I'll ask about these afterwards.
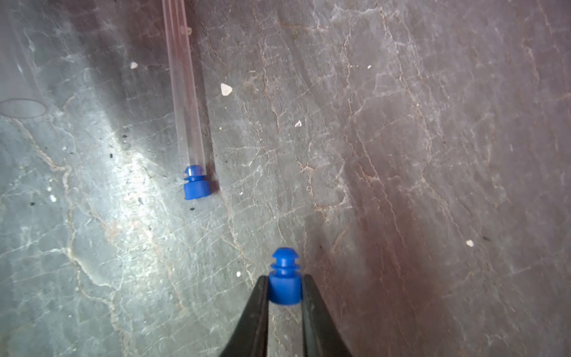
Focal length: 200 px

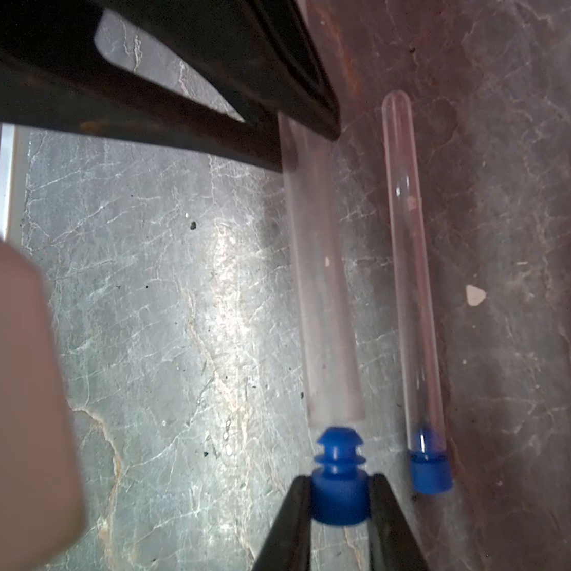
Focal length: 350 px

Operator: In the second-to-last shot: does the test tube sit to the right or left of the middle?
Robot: left
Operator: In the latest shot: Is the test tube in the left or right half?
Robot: right
